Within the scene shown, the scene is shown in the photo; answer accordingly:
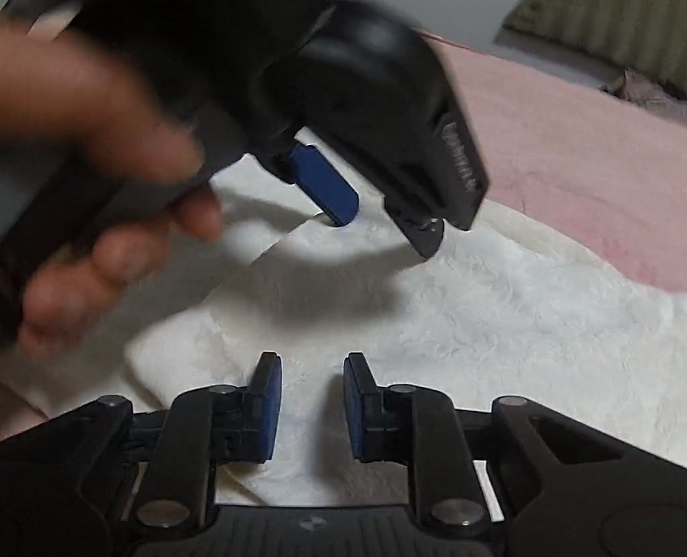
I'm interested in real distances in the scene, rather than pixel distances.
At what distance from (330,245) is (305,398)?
0.074 meters

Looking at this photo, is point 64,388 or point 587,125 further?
point 587,125

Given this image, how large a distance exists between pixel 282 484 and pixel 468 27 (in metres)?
1.548

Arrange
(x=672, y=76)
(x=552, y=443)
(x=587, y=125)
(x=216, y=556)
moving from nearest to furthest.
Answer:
(x=216, y=556)
(x=552, y=443)
(x=587, y=125)
(x=672, y=76)

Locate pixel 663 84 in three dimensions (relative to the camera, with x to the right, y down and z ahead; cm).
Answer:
(88.3, -51.2, 108.9)

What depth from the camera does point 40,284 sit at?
0.321ft

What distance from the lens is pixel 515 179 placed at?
0.382 metres

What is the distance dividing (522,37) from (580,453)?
1520 mm

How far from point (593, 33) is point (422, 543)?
148.5cm

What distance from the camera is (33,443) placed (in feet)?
0.226

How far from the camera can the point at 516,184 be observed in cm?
37.7

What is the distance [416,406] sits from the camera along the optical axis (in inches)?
3.74

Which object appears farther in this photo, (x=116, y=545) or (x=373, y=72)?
(x=373, y=72)

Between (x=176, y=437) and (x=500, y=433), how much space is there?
0.058 meters

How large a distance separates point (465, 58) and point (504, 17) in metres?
0.896

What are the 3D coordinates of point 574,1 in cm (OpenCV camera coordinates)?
(66.0, -76.6, 114.2)

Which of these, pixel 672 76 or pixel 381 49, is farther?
pixel 672 76

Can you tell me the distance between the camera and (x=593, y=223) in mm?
346

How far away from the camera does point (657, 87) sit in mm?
1053

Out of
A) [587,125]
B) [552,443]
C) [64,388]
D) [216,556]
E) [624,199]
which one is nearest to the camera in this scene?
[216,556]

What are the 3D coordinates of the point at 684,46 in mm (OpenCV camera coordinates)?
(948, -617, 1029)

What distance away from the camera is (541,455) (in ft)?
0.234

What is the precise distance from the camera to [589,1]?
1119 mm
